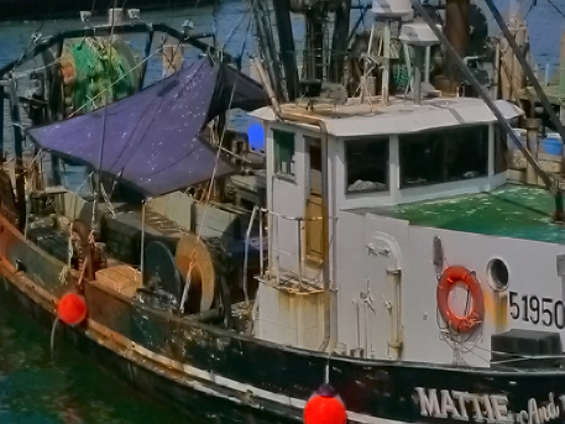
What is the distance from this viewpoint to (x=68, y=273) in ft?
52.9

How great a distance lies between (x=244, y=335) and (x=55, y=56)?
10.5 meters

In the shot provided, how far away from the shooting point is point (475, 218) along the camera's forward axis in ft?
38.0

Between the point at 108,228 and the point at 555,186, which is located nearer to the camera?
the point at 555,186

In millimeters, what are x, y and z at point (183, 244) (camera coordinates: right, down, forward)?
(-1143, 370, 14225)

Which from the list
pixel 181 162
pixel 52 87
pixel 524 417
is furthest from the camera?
pixel 52 87

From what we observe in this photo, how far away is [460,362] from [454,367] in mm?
671

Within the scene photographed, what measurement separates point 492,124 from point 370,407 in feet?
10.7

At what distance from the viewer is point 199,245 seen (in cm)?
1396

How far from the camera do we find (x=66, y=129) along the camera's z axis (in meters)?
17.7

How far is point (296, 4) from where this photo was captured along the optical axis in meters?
14.6

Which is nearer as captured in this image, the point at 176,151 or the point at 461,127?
the point at 461,127

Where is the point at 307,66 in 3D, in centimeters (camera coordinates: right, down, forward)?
(28, -164, 1385)

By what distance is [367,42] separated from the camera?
49.9ft

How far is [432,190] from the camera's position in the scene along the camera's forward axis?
1240 centimetres

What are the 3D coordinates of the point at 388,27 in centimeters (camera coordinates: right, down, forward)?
(115, -199, 1330)

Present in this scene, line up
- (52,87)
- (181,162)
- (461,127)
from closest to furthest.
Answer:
(461,127)
(181,162)
(52,87)

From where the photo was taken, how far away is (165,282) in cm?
1445

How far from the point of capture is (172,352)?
13738mm

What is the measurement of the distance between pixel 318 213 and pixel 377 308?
1.18 m

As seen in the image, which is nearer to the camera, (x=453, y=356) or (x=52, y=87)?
(x=453, y=356)

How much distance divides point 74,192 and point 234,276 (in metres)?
5.56

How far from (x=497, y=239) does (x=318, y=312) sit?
2.35 m
